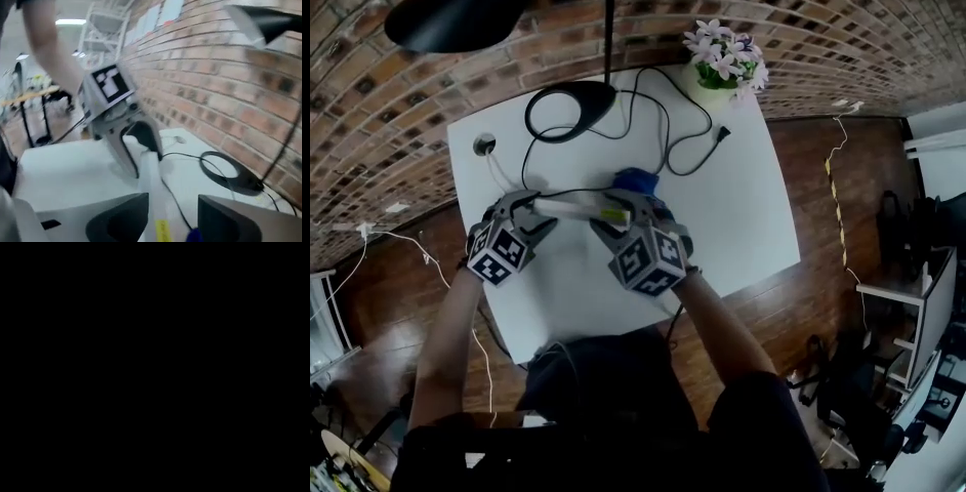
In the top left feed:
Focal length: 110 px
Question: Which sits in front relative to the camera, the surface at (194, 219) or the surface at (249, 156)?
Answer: surface at (194, 219)

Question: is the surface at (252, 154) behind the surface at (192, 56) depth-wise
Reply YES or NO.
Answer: NO

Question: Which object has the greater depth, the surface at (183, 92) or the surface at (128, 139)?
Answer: surface at (183, 92)

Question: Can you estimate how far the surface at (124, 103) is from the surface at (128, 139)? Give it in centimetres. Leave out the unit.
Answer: 18.9

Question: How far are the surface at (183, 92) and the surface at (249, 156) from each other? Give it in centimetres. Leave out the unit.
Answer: 39.0

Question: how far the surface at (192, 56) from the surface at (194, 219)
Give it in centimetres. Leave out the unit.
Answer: 57.7

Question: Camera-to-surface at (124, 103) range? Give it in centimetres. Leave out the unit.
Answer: 19.0

